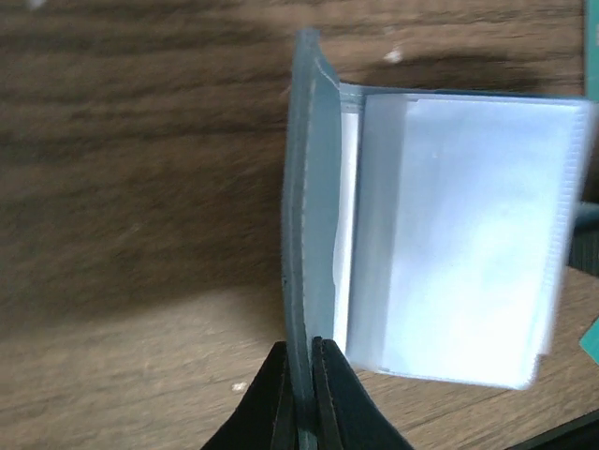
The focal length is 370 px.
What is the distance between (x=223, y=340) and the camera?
5.00 inches

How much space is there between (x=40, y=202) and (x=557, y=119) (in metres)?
0.149

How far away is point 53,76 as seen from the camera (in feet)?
0.303

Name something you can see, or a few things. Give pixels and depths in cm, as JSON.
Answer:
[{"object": "card holder", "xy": [459, 234], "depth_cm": 11.3}]

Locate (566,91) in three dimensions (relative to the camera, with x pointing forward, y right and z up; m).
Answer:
(0.147, 0.107, 0.056)

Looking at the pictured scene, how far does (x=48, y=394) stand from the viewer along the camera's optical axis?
0.113m

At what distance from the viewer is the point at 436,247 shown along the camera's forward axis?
0.115 m

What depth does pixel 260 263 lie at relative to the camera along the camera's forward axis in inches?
4.89

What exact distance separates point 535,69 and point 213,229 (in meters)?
0.135

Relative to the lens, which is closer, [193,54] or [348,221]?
[193,54]

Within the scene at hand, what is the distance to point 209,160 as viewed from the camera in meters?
0.110

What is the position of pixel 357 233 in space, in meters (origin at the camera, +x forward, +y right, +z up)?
(0.121, 0.018, -0.002)

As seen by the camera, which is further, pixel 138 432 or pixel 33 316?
pixel 138 432

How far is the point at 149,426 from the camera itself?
12.6cm

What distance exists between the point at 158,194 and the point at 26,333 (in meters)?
0.056

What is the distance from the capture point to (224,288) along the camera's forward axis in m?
0.122

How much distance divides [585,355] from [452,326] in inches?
5.52
